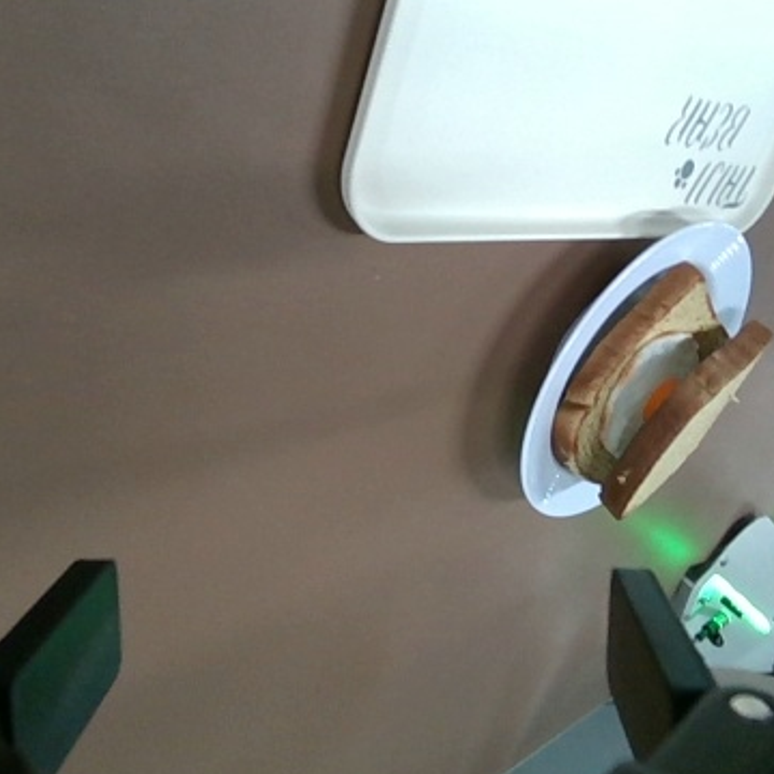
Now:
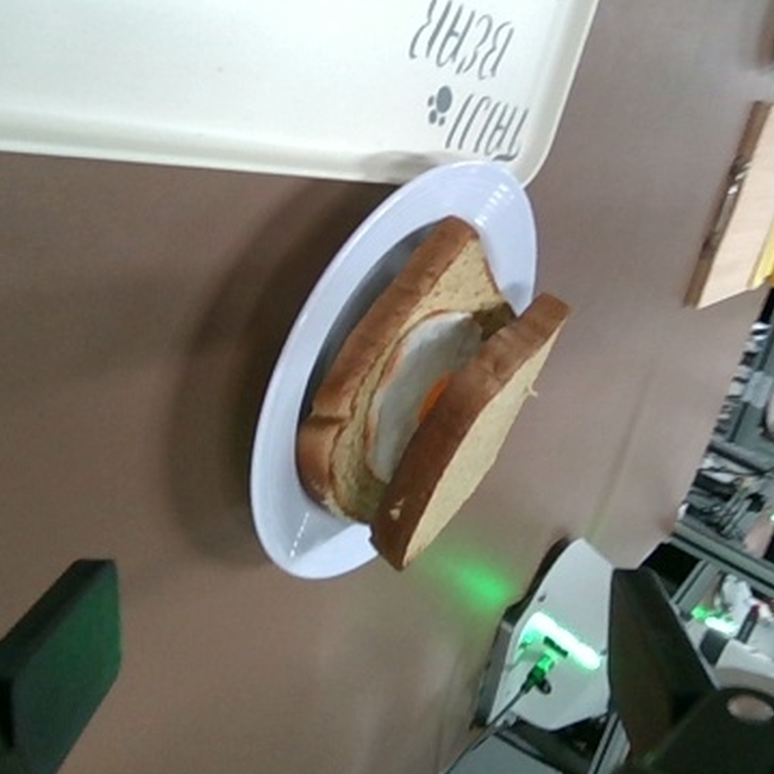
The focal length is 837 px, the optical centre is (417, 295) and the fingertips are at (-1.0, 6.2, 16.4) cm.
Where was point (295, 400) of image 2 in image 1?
[558, 391]
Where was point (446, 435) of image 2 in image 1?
[665, 430]
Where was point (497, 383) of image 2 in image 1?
[708, 395]
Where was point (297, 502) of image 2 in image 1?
[549, 460]
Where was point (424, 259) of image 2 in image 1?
[660, 294]
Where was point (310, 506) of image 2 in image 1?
[556, 464]
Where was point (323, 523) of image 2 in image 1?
[563, 477]
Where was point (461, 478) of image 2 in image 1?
[672, 459]
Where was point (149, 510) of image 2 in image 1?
[449, 454]
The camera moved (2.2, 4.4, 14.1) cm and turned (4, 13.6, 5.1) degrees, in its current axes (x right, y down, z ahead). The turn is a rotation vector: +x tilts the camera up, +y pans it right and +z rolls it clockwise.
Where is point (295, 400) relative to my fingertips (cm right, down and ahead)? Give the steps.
Match in image 1: (558, 391)
Lens distortion: small
With the camera's turn undone = (558, 391) rotated by (-4, -13.6, -5.1) degrees = (369, 445)
Parallax in x = 369 - 295 = 74 px
Pixels from centre = 369 - 417 = -48 px
Depth = (focal length × move right - pixels from centre × move ahead) / parallax = (837 × 2.2 - (-48) × 14.1) / 74 = (1841.4 - (-676.8)) / 74 = 2518.2 / 74 = 34.0 cm
Right of the camera = (x - centre x) × depth / focal length = (295 - 417) × 34.0 / 837 = -5.0 cm
Down from the camera = (y - centre y) × depth / focal length = (400 - 295) × 34.0 / 837 = 4.3 cm
From the fingertips = (right, down, depth) - fingertips = (-5.0, 4.3, 34.0) - (-1.0, 6.2, 16.4) = (-4.0, -1.9, 17.6) cm
Between the fingers? no
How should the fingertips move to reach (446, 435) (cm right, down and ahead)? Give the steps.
Match in image 1: (665, 430)
Lens distortion: small
With the camera's turn undone = (665, 430) rotated by (-4, -13.6, -5.1) degrees = (475, 471)
Parallax in y = 471 - 435 = 36 px
Pixels from centre = 471 - 295 = 176 px
Depth = (focal length × move down - pixels from centre × move ahead) / parallax = (837 × 4.4 - 176 × 14.1) / 36 = (3682.8 - 2481.6) / 36 = 1201.2 / 36 = 33.4 cm
Right of the camera = (x - centre x) × depth / focal length = (446 - 417) × 33.4 / 837 = 1.2 cm
Down from the camera = (y - centre y) × depth / focal length = (435 - 295) × 33.4 / 837 = 5.6 cm
From the fingertips = (right, down, depth) - fingertips = (1.2, 5.6, 33.4) - (-1.0, 6.2, 16.4) = (2.2, -0.6, 17.0) cm
Between the fingers? no
